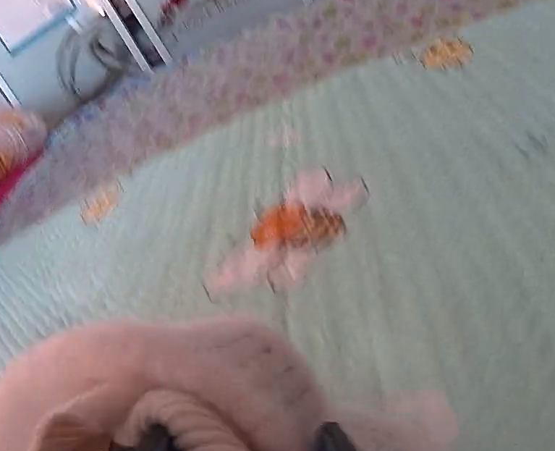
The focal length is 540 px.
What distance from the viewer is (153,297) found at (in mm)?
517

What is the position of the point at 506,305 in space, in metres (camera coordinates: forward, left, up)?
(0.308, -0.141, -0.045)

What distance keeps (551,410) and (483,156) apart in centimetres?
26.4

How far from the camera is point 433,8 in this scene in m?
0.902

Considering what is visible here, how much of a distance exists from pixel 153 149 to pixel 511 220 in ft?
2.390

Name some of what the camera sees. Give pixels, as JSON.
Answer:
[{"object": "sweater", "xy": [176, 361]}]

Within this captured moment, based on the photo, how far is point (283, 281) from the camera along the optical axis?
0.440m

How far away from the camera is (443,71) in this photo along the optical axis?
63.8cm

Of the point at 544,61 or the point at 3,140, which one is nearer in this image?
the point at 544,61

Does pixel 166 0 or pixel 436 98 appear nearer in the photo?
pixel 436 98

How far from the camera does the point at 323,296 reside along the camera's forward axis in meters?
0.400

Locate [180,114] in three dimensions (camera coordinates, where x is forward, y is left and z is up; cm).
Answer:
(105.3, 19.0, 22.5)

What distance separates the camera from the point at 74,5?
2158 millimetres

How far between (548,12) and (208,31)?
1801 millimetres

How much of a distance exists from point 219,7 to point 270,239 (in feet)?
6.406

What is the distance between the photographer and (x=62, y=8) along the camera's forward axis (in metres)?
2.157

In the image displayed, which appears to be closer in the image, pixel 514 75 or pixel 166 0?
pixel 514 75

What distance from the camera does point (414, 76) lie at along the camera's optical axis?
0.668 m
